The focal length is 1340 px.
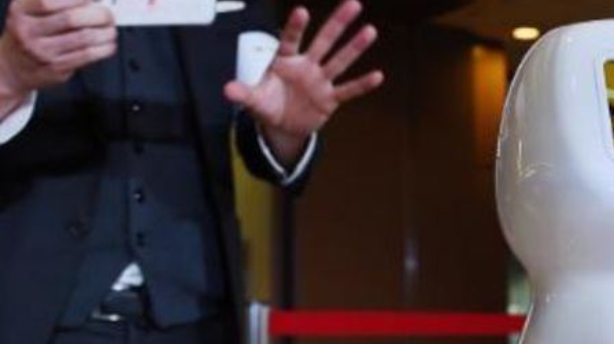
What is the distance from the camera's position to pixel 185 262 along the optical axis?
49.6 inches

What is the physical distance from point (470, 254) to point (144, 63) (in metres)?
4.57

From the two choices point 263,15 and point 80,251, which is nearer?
point 80,251

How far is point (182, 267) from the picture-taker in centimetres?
125

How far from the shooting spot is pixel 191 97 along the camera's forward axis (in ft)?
4.33

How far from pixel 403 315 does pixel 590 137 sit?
82.5 inches

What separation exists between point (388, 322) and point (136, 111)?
2049mm

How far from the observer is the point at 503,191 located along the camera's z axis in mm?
1405

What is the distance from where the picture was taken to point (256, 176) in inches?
57.1

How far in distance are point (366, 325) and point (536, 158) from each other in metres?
1.96

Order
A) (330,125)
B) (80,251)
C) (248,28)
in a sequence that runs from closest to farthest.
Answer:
(80,251)
(248,28)
(330,125)

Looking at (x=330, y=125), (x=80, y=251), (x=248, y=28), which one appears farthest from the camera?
(x=330, y=125)

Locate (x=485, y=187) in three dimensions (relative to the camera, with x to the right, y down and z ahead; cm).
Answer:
(79, 7, 589)

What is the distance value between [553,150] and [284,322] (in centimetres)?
199

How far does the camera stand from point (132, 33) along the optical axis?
52.6 inches

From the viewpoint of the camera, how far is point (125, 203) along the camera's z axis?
1.25 metres

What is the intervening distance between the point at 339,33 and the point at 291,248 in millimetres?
4155

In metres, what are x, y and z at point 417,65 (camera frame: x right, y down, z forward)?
(0.47, -0.46, 5.69)

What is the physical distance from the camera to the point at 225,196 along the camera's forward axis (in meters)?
1.32

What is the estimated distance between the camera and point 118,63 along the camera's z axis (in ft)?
4.32

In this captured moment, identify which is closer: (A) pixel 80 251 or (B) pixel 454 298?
(A) pixel 80 251

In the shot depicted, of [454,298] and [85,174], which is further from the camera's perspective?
[454,298]

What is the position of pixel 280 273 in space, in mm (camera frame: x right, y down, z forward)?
(-101, 399, 5382)
